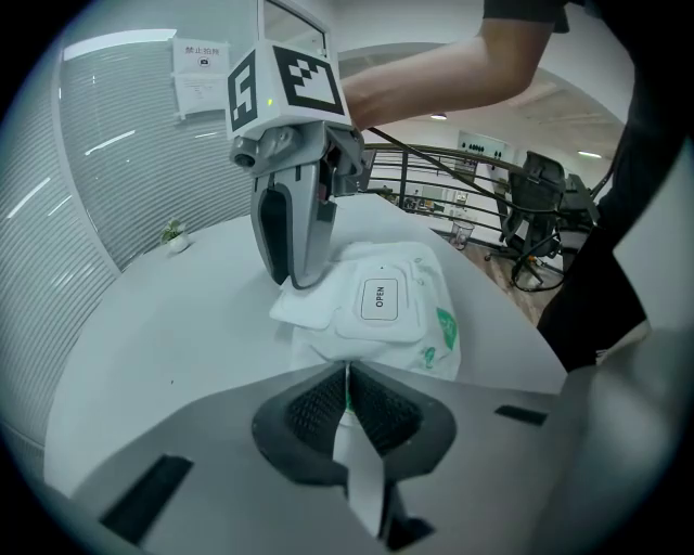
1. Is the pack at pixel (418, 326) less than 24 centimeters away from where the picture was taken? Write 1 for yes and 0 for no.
1
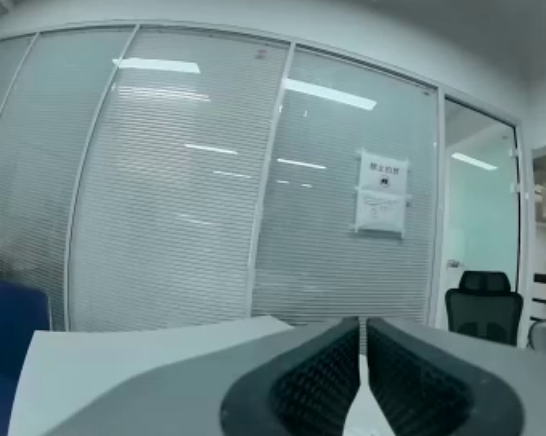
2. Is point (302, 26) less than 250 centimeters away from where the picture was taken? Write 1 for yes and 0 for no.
1
